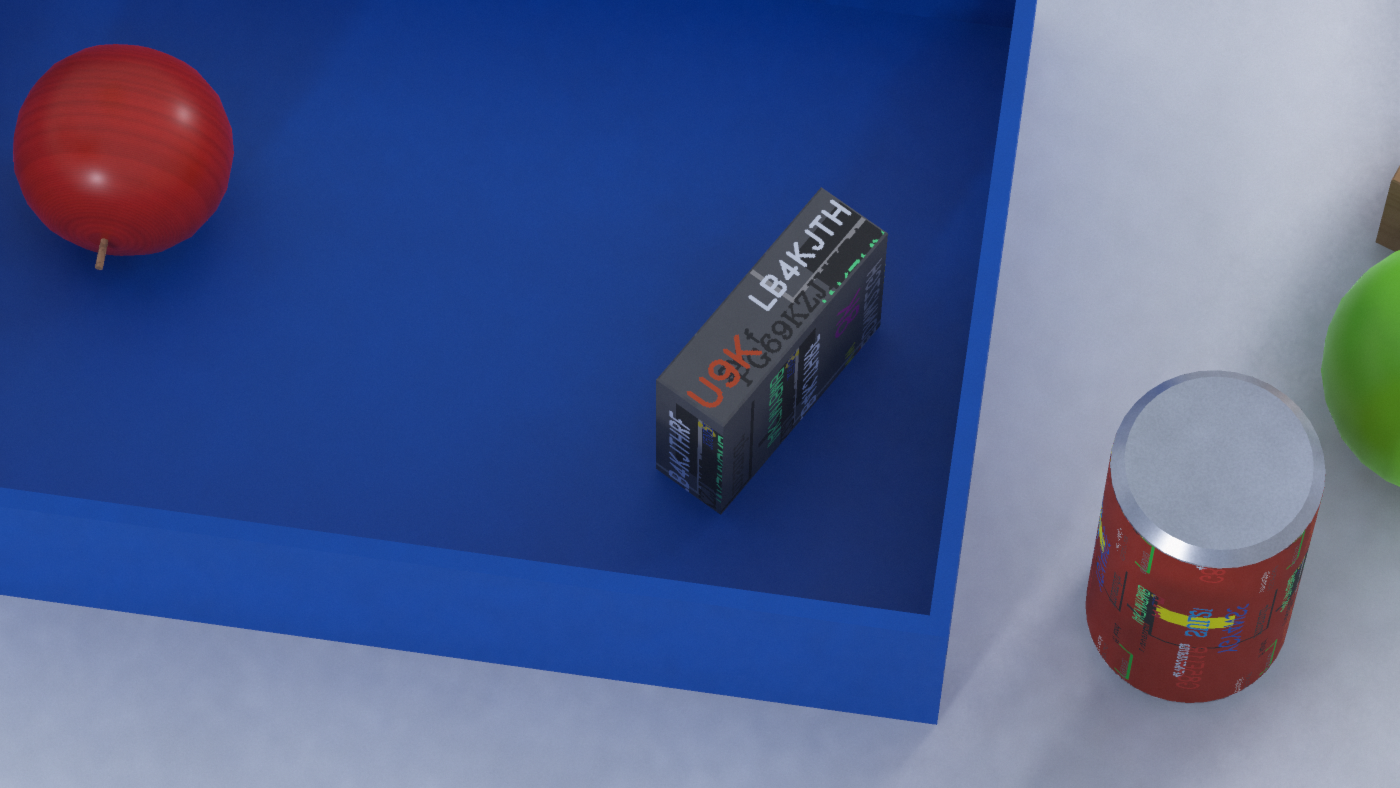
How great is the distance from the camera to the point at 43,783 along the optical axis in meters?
1.91

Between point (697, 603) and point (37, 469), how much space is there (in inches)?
9.43

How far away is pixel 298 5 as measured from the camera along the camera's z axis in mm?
2023

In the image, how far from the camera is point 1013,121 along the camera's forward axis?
1.93 m

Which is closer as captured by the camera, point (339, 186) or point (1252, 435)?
point (1252, 435)

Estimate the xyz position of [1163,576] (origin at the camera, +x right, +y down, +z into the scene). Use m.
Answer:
(0.143, 0.056, 1.833)

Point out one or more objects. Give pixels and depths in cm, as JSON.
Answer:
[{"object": "box", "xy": [770, 350], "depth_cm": 189.2}]

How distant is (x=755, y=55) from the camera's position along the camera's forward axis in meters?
2.02

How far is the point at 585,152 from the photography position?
2.00m

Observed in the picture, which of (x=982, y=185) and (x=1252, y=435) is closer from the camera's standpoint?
(x=1252, y=435)

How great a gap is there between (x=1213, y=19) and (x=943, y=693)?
264 millimetres

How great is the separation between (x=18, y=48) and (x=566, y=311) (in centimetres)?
21.0

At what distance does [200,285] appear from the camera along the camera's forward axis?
6.493ft

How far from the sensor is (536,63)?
2.01 m

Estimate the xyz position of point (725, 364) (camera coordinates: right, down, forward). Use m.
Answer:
(0.008, -0.009, 1.890)

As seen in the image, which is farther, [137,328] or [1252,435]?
[137,328]

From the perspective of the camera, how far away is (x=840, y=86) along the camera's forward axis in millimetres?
2012

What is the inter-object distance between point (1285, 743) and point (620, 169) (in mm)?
296
